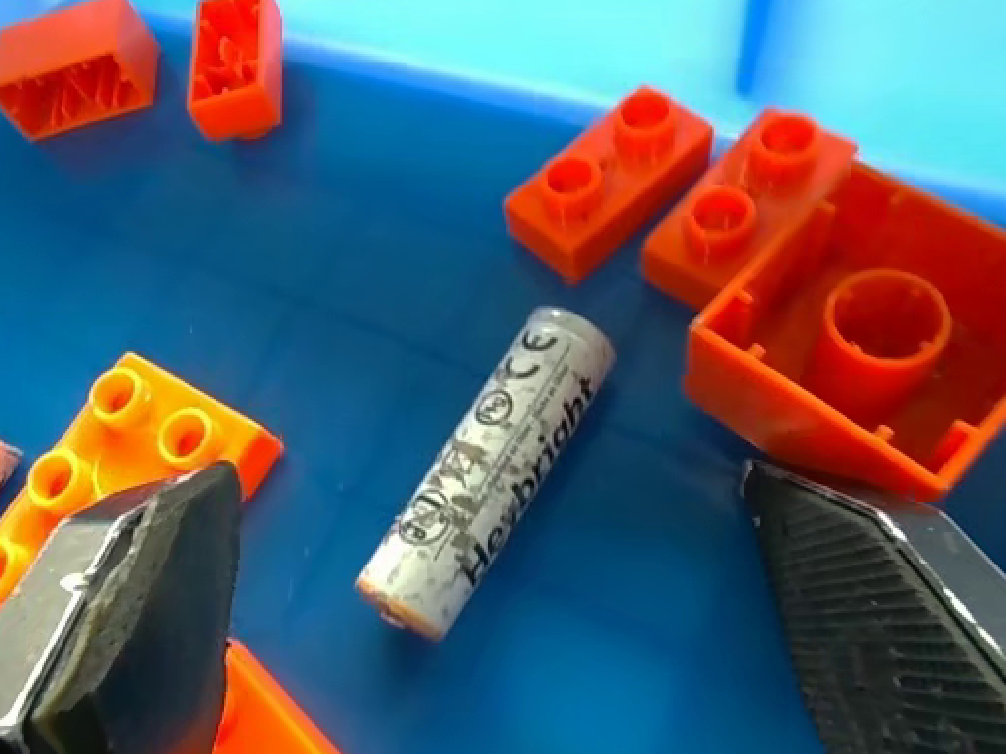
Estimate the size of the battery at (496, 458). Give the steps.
Real span ≈ 4.8 cm
Opposite edges: (392, 621), (585, 321)
Span in pixels = √((585 - 392)² + (621 - 321)²) = 357 px
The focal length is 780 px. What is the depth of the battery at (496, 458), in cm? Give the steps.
Distance from the camera = focal length · real span / span in pixels = 780 · 4.8 / 357 = 10.5 cm
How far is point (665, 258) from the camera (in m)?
0.112
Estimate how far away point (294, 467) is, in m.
0.122
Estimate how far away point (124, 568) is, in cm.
6.9
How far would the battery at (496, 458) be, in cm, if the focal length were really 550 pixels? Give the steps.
Distance from the camera = focal length · real span / span in pixels = 550 · 4.8 / 357 = 7.4 cm
